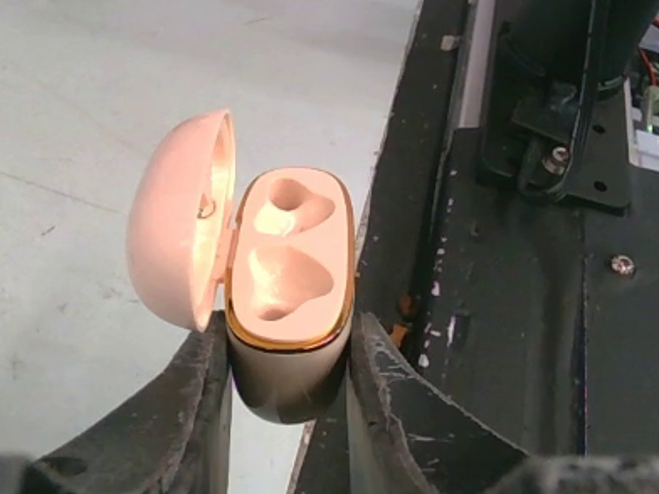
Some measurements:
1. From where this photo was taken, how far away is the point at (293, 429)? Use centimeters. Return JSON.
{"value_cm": 24.1}
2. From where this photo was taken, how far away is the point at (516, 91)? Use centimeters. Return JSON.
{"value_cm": 35.7}
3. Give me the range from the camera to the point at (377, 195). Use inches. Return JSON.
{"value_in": 12.7}
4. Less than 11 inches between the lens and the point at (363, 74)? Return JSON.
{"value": false}
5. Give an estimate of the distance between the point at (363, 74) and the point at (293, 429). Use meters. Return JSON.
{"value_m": 0.195}
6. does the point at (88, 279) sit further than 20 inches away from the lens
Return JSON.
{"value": false}
